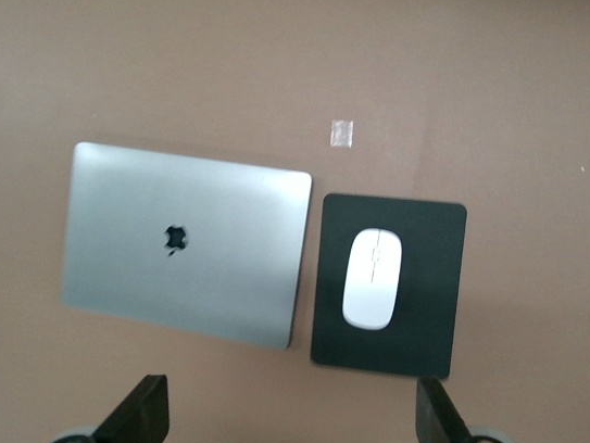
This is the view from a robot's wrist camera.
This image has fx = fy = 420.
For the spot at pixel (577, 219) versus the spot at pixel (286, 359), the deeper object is the spot at pixel (286, 359).
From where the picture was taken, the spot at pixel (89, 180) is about 545 mm away.
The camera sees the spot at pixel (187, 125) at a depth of 523 mm.
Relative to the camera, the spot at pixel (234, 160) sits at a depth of 513 mm.
